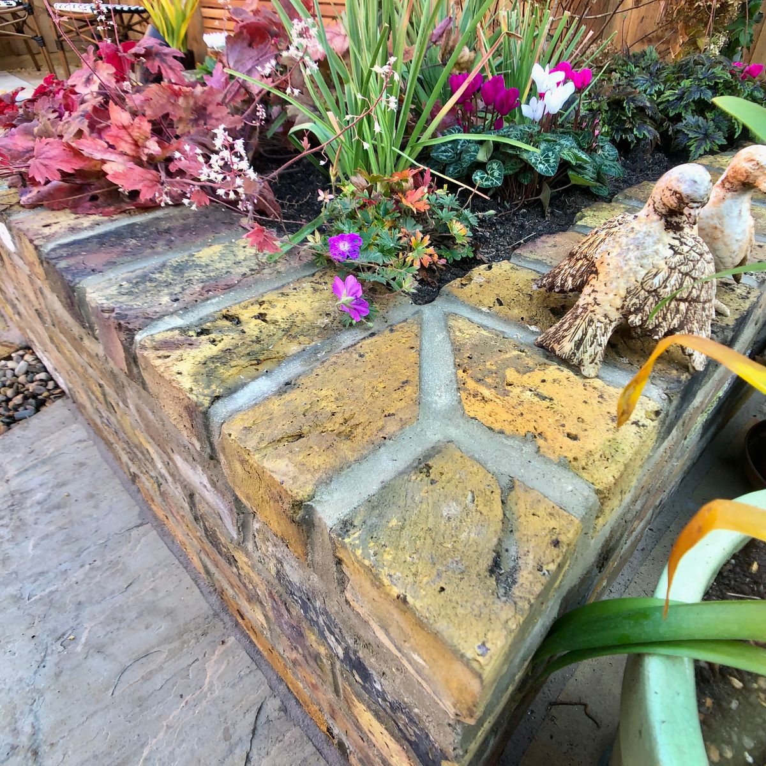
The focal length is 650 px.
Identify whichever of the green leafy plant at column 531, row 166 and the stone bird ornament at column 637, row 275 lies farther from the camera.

green leafy plant

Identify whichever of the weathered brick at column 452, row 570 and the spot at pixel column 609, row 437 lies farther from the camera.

spot at pixel column 609, row 437

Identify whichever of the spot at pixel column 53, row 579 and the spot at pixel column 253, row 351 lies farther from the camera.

spot at pixel column 53, row 579

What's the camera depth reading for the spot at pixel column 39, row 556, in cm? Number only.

92.5

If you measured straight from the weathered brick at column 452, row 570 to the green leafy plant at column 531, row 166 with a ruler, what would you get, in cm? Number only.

60.4

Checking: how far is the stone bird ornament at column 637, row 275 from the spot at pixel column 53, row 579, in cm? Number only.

83.4

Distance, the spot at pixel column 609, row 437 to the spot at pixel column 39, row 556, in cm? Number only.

80.8

